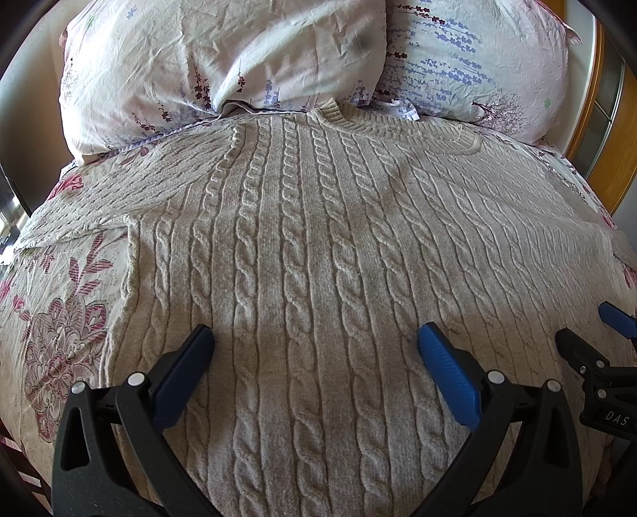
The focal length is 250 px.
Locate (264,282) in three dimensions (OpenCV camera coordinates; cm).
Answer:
(-2.7, 1.1, 12.2)

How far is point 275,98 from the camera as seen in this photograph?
0.823 feet

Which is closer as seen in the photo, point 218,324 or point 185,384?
point 185,384

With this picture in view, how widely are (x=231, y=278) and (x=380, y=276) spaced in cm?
7.8

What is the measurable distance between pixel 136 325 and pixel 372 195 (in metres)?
0.17

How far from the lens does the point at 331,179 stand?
18.0 cm

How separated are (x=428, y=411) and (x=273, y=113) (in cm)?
33.6

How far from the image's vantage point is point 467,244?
0.14m

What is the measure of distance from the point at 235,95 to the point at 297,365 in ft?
0.98

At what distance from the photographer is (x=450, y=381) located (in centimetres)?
7.3

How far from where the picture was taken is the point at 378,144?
0.725 feet

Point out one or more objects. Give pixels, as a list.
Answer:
- flowered bedsheet (60, 318)
- beige cable-knit sweater (319, 239)

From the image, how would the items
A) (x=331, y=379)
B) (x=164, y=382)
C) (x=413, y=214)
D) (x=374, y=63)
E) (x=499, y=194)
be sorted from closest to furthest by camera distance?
(x=164, y=382), (x=331, y=379), (x=413, y=214), (x=499, y=194), (x=374, y=63)

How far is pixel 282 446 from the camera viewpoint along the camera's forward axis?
0.08 m

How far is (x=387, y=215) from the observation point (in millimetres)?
156

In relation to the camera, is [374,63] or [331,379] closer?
[331,379]

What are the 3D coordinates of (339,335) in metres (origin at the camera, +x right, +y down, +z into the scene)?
(0.010, 0.035, 0.108)

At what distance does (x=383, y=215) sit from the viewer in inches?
6.06
